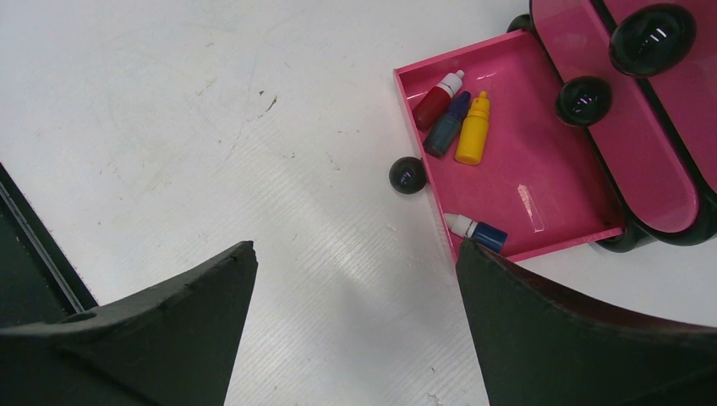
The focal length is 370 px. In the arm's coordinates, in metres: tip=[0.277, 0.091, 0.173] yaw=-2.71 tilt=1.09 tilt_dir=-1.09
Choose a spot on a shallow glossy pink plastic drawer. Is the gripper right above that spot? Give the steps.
Shallow glossy pink plastic drawer: pixel (536, 190)
Going straight down, the gripper lands at: (373, 267)
Error right in the image ~ 0.133 m
Error up in the image ~ 0.060 m
Image right, in the arm's axes = (cos(yaw), sin(yaw)) = (cos(-2.71), sin(-2.71)) = (-0.908, -0.418)
Image up, in the arm's axes = (-sin(yaw), cos(yaw)) = (0.418, -0.908)
Move = error right * image right + error up * image up = 0.133 * (-0.908, -0.418) + 0.060 * (0.418, -0.908) = (-0.096, -0.110) m
Target = tip + move = (0.277, 0.091) + (-0.096, -0.110) = (0.181, -0.019) m
Distance to move = sqrt((-0.096)**2 + (-0.110)**2) = 0.146 m
Lined up (within 0.02 m)? 0.146 >= 0.02, so no
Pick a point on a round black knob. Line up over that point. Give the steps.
Round black knob: pixel (653, 37)
Going straight down, the gripper lands at: (373, 267)
Error right in the image ~ 0.128 m
Error up in the image ~ 0.090 m
Image right, in the arm's axes = (cos(yaw), sin(yaw)) = (cos(-2.71), sin(-2.71)) = (-0.908, -0.418)
Image up, in the arm's axes = (-sin(yaw), cos(yaw)) = (0.418, -0.908)
Move = error right * image right + error up * image up = 0.128 * (-0.908, -0.418) + 0.090 * (0.418, -0.908) = (-0.079, -0.135) m
Target = tip + move = (0.277, 0.091) + (-0.079, -0.135) = (0.198, -0.044) m
Distance to move = sqrt((-0.079)**2 + (-0.135)**2) = 0.156 m
Lined up before the move (within 0.02 m)? 0.156 >= 0.02, so no
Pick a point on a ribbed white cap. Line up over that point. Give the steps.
Ribbed white cap: pixel (451, 84)
Going straight down, the gripper lands at: (373, 267)
Error right in the image ~ 0.067 m
Error up in the image ~ 0.148 m
Image right, in the arm's axes = (cos(yaw), sin(yaw)) = (cos(-2.71), sin(-2.71)) = (-0.908, -0.418)
Image up, in the arm's axes = (-sin(yaw), cos(yaw)) = (0.418, -0.908)
Move = error right * image right + error up * image up = 0.067 * (-0.908, -0.418) + 0.148 * (0.418, -0.908) = (0.001, -0.162) m
Target = tip + move = (0.277, 0.091) + (0.001, -0.162) = (0.278, -0.071) m
Distance to move = sqrt(0.001**2 + (-0.162)**2) = 0.162 m
Lined up before the move (within 0.02 m)? 0.162 >= 0.02, so no
